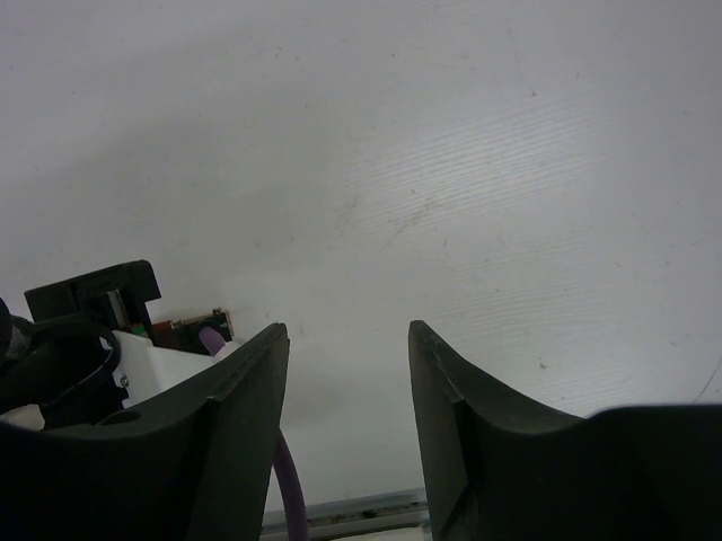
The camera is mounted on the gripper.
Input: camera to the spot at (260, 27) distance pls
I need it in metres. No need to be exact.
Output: 0.40 metres
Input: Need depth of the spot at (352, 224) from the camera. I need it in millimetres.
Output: 389 millimetres
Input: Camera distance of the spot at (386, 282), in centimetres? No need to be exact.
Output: 39 centimetres
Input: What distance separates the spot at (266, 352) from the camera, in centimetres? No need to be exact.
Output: 12 centimetres
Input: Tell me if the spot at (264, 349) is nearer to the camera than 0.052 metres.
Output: no
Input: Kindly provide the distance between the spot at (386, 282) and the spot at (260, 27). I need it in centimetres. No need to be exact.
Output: 26 centimetres
